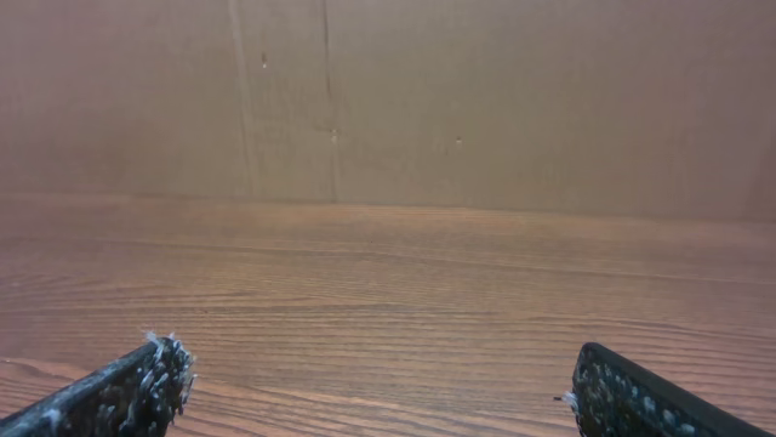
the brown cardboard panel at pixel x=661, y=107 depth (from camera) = 52.9 cm.
